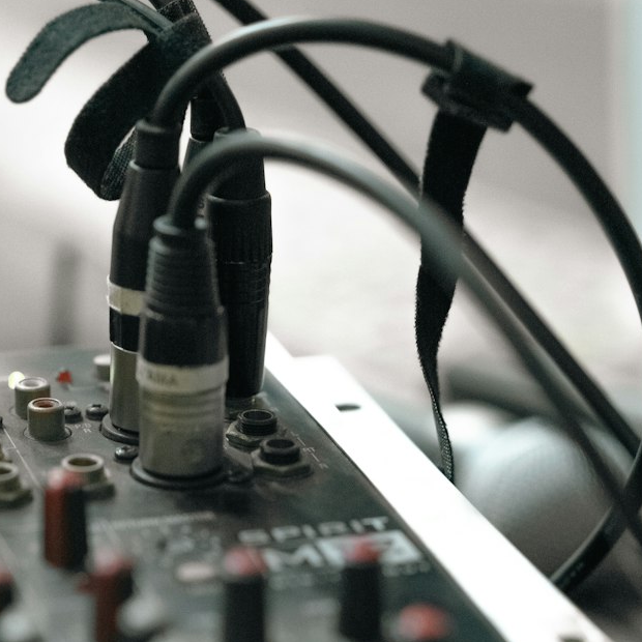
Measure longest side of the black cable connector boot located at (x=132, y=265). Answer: 7.4 cm.
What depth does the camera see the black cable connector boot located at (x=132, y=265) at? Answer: 62.4 cm.
